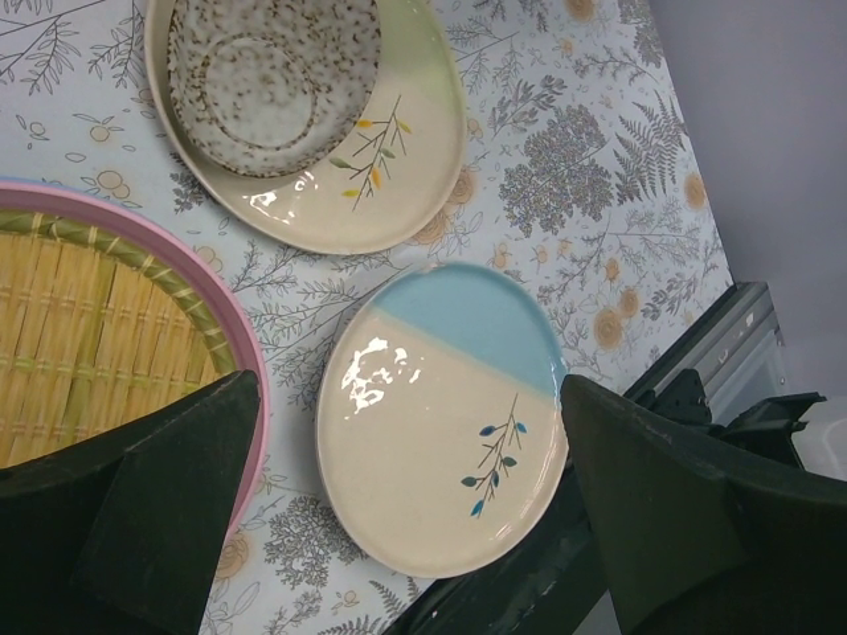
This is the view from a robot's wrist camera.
- the speckled grey plate at (271,78) left-right relation to gripper: Left
- the pink plate at (24,195) left-right relation to gripper: Left
- the cream plate at (442,443) left-right relation to gripper: Right
- forward reach from the gripper tips to the cream plate at (442,443): 7.7 centimetres
- the speckled grey plate at (271,78) observed depth: 30.2 centimetres
- axial distance tip to the pink plate at (24,195): 8.9 centimetres
